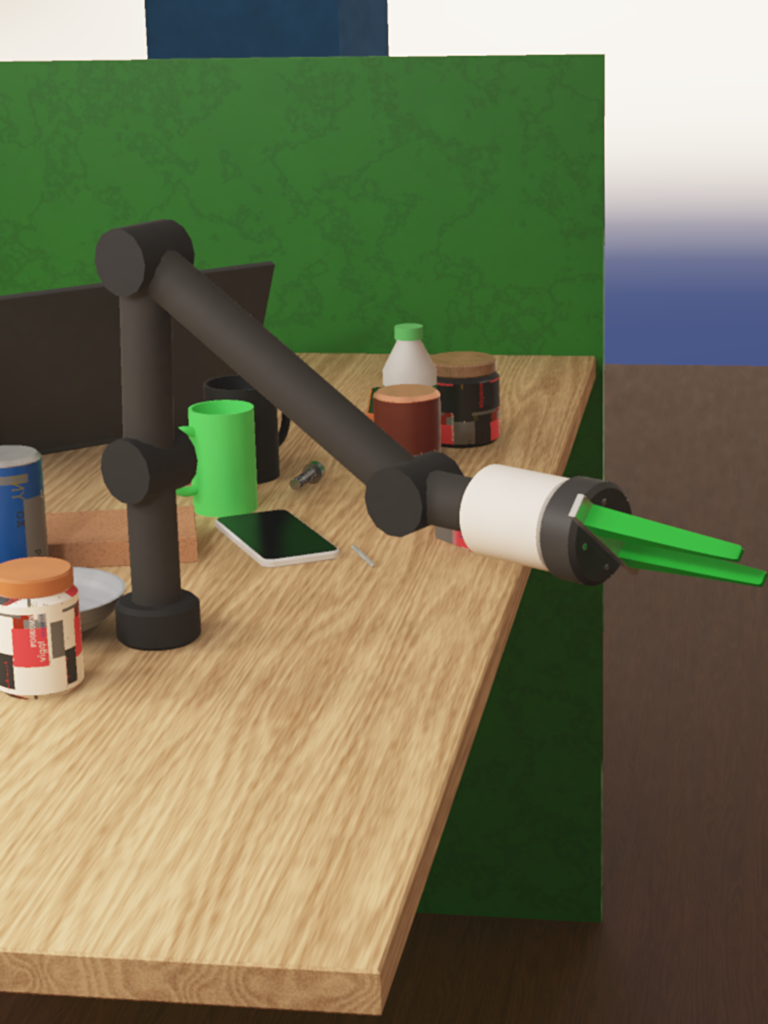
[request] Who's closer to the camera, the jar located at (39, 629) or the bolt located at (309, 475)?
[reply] jar
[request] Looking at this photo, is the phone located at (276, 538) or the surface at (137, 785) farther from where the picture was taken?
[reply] phone located at (276, 538)
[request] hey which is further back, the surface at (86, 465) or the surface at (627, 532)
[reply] surface at (86, 465)
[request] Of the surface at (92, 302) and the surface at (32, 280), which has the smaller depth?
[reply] surface at (92, 302)
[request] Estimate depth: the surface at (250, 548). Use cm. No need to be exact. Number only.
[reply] 201
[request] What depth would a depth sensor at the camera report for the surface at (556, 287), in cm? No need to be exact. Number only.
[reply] 282
